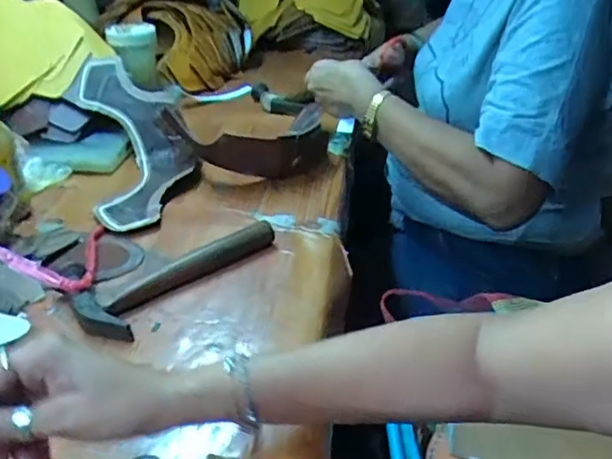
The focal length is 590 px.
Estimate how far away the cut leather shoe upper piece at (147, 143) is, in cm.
78.3
